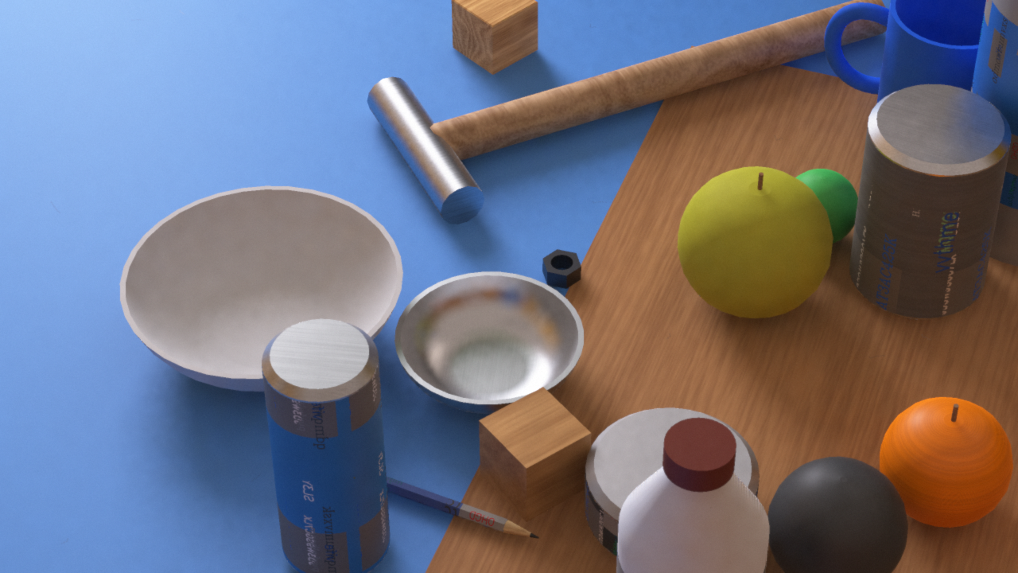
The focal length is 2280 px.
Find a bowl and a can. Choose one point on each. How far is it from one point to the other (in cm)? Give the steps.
Bowl: at (488, 340), depth ~ 122.1 cm
Can: at (928, 200), depth ~ 117.4 cm
Gap in the image plane ~ 23.8 cm
Depth gap = 122.1 - 117.4 = 4.7 cm
Distance = sqrt(gap in the image plane**2 + depth gap**2) = sqrt(23.8**2 + 4.7**2) = 24.3 cm
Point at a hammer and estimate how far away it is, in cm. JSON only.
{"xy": [582, 103], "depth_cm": 134.3}
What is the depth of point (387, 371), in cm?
121.2
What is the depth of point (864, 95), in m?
1.379
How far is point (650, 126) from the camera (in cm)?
135.8
